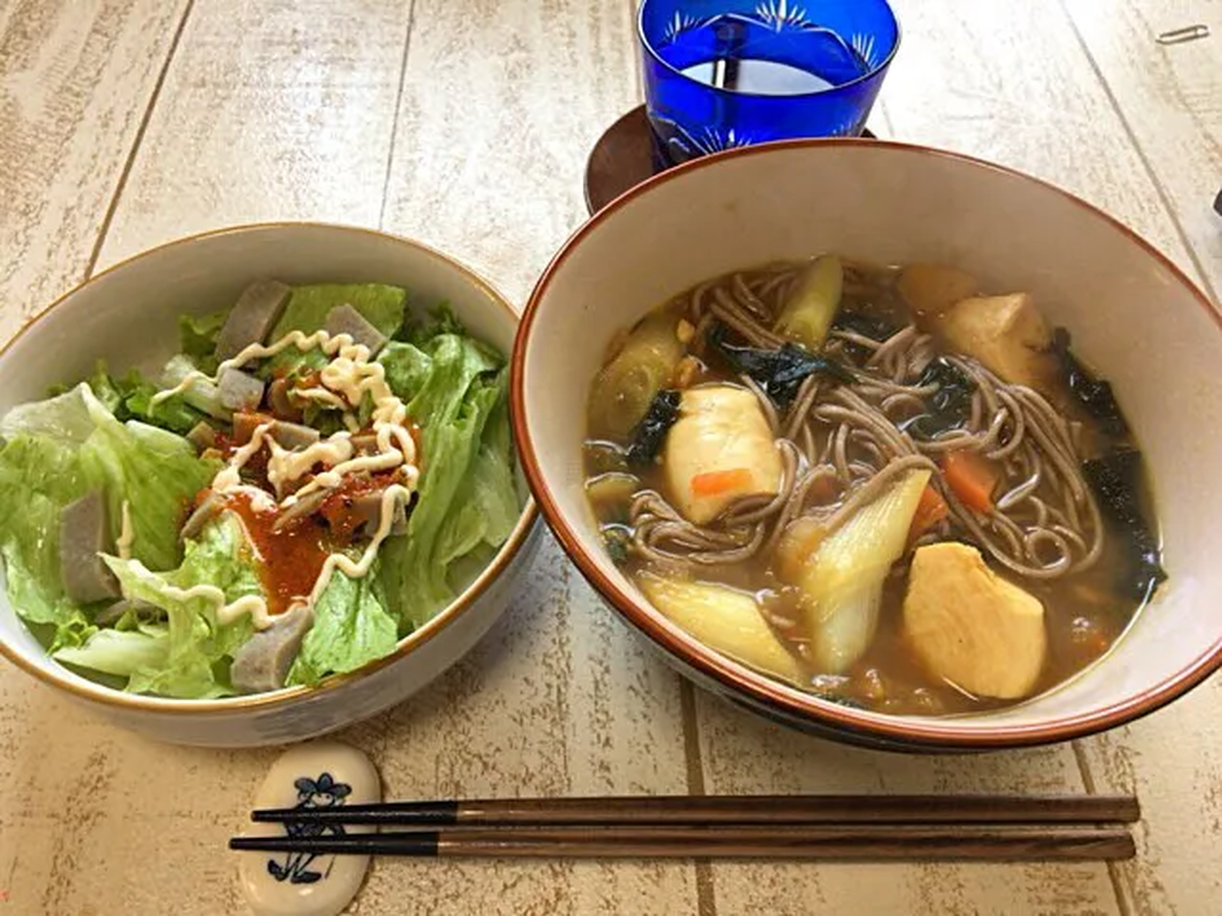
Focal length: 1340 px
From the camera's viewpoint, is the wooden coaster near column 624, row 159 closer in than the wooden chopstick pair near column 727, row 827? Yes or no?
No.
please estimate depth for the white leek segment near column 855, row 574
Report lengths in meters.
About 0.338 meters.
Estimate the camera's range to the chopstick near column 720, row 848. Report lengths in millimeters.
About 321 millimeters.
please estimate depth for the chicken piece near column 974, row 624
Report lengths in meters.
About 0.327 meters.
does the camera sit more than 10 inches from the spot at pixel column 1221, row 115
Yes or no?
Yes.
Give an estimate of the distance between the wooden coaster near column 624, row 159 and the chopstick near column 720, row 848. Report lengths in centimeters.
About 24.4 centimeters.
